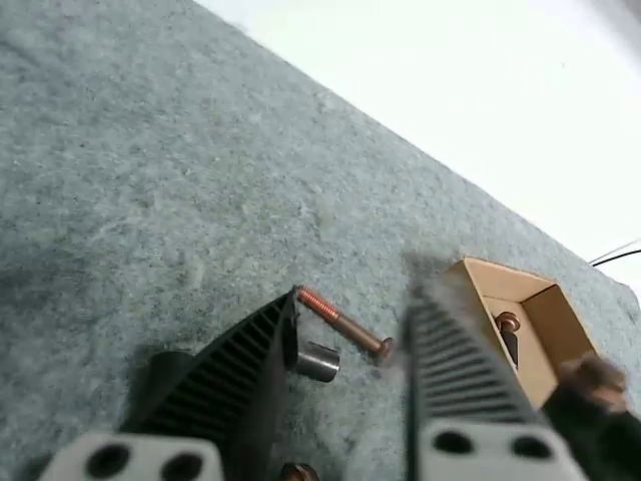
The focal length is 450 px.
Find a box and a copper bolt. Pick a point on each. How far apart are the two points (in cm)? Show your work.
Box: at (553, 338), depth ~ 41.4 cm
Copper bolt: at (379, 348), depth ~ 27.0 cm
Offset in the image plane ~ 18.0 cm
Depth offset = 41.4 - 27.0 = 14.4 cm
Total distance = sqrt(offset in the image plane**2 + depth offset**2) = sqrt(18.0**2 + 14.4**2) = 23.1 cm
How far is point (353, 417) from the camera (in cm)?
24.3
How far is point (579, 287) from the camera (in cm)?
57.4
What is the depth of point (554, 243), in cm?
61.3
